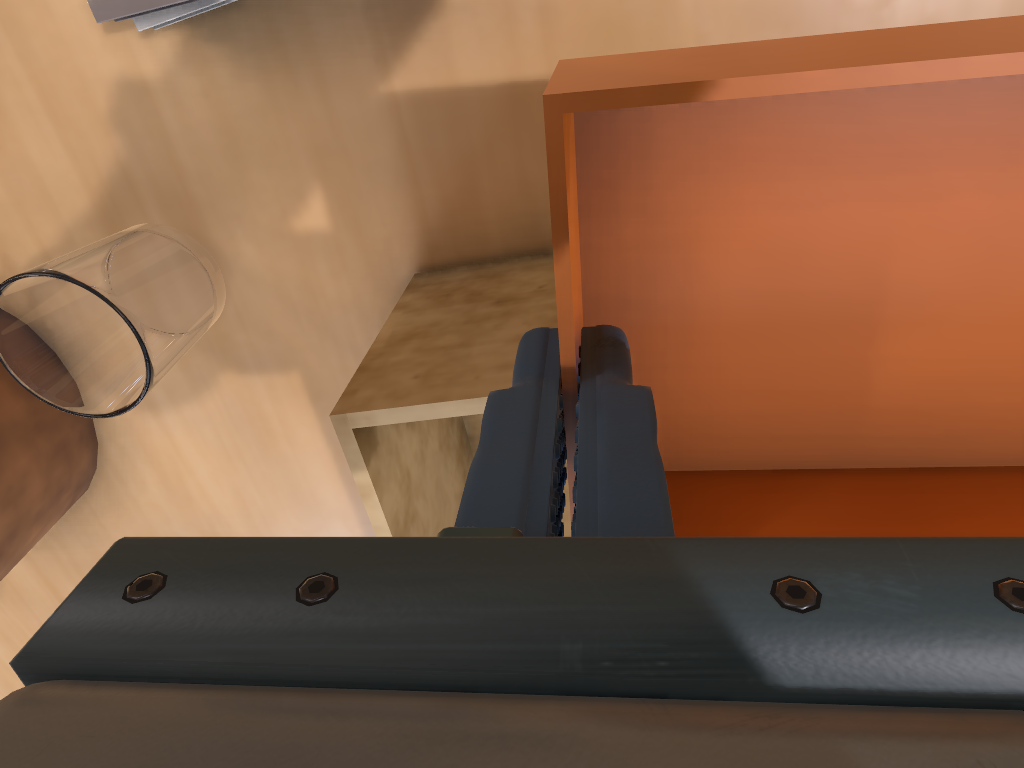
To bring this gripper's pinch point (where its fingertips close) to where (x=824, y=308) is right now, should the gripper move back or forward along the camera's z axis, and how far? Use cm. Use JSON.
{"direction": "forward", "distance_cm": 2.7}

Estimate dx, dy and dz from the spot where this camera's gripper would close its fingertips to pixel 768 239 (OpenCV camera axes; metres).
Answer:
(0.055, -0.034, 0.019)

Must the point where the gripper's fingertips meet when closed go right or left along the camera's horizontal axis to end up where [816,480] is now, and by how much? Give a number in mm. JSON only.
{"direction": "right", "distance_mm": 82}

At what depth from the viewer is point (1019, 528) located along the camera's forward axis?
0.613 ft

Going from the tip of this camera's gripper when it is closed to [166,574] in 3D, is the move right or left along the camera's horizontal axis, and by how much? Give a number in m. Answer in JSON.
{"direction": "left", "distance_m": 0.056}

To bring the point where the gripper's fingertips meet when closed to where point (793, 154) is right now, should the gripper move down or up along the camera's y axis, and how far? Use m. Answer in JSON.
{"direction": "up", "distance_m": 0.053}

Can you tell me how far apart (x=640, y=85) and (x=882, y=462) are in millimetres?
163

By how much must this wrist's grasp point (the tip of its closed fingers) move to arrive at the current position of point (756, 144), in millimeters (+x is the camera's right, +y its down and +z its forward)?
(47, -56, 7)

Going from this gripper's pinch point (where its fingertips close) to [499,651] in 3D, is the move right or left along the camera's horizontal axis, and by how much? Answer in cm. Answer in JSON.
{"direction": "left", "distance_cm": 1.7}

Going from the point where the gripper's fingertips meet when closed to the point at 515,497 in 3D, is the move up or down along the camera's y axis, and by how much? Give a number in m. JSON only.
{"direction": "down", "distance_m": 0.023}

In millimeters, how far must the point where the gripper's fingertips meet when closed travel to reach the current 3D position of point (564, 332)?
35

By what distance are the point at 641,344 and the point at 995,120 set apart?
10.2 cm

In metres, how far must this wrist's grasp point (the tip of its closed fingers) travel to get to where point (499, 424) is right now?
0.046

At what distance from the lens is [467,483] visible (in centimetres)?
10.9

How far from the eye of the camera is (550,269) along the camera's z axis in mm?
348

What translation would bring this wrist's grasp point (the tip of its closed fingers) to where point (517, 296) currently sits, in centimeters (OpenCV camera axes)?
(-1.3, -3.7, 16.2)

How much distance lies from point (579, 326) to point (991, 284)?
0.383 feet

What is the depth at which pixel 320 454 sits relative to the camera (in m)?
0.461

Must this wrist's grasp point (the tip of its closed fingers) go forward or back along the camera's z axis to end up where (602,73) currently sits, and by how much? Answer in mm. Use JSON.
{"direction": "back", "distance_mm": 35}

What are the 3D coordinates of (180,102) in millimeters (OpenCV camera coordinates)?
(-173, -147, 350)
